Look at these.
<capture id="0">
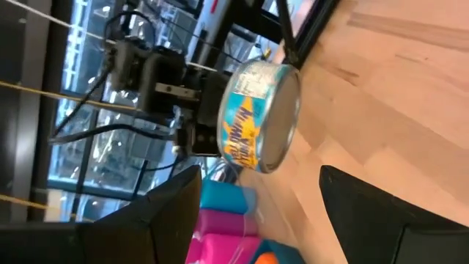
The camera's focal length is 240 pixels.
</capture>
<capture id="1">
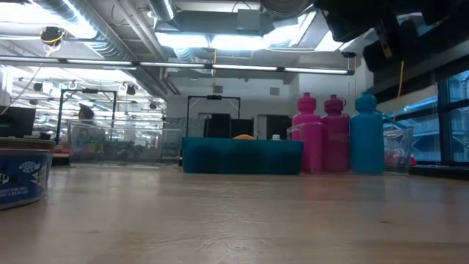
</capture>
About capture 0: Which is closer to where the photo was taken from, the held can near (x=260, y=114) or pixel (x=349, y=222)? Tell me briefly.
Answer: Pixel (x=349, y=222) is nearer.
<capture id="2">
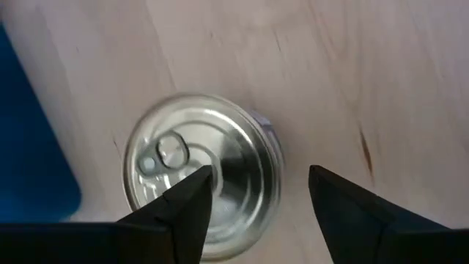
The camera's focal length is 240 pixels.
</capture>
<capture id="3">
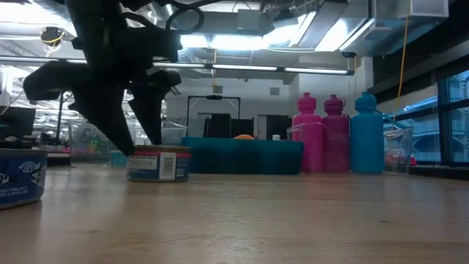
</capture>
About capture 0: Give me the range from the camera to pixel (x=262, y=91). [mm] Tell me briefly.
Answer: Maybe 146 mm.
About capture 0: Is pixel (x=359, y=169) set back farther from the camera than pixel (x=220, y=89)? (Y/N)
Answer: Y.
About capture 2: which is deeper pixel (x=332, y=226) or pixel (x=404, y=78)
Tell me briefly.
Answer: Pixel (x=404, y=78) is the farther one.
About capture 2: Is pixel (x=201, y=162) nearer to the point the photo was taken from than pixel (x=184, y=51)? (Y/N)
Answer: Y.
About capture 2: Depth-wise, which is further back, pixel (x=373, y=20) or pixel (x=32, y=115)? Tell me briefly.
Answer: My answer is pixel (x=32, y=115).
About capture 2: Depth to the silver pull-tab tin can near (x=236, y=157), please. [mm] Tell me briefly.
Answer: 117 mm from the camera.
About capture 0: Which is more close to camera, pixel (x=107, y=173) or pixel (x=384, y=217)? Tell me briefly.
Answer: Pretty sure it's pixel (x=384, y=217).
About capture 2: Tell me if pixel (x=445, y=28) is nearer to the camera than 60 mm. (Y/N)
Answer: N.
